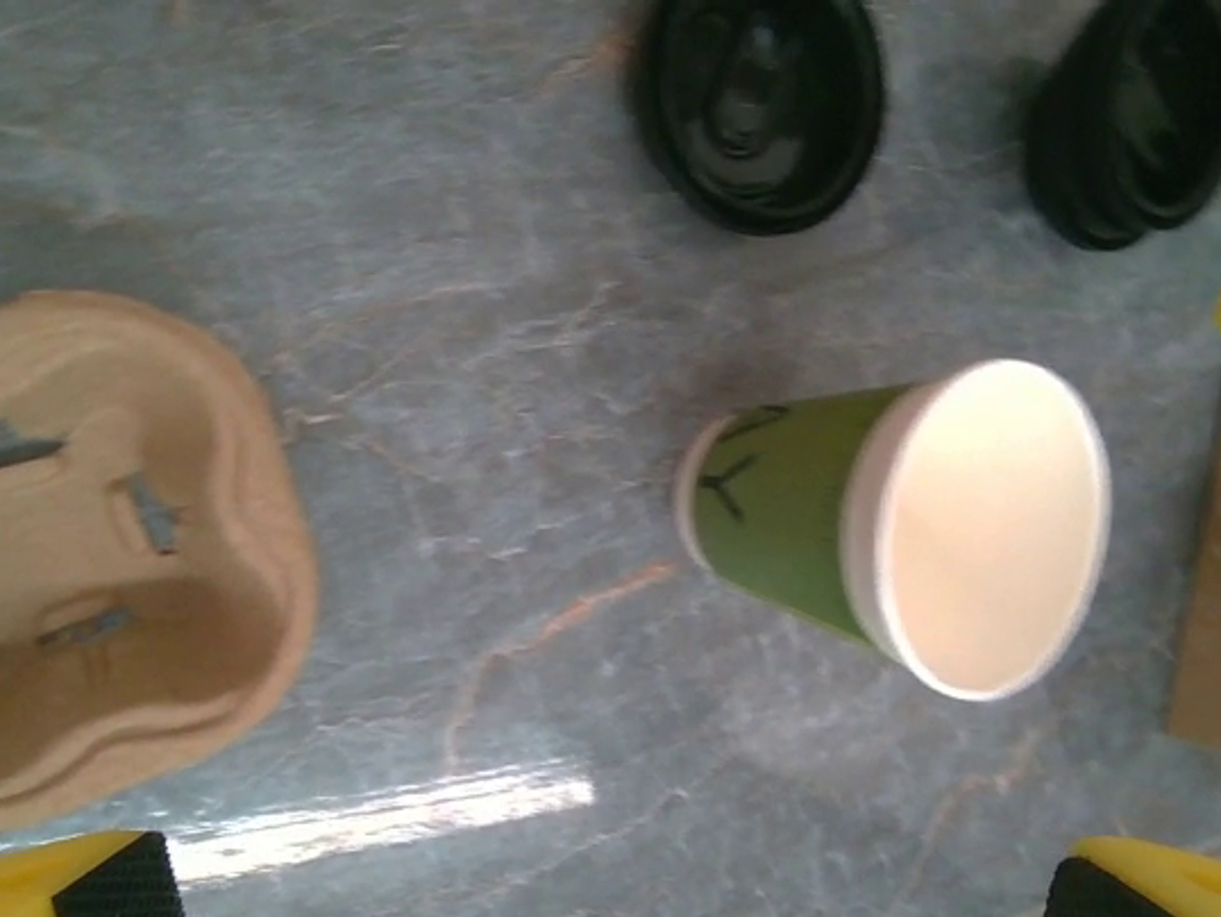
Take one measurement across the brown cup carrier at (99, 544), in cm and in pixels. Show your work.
True span ≈ 10.8 cm
Edge pixels: (99, 296), (99, 797)
Span in pixels = 797 − 296 = 501 px
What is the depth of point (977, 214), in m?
0.37
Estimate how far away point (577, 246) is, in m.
0.28
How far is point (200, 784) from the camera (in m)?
0.25
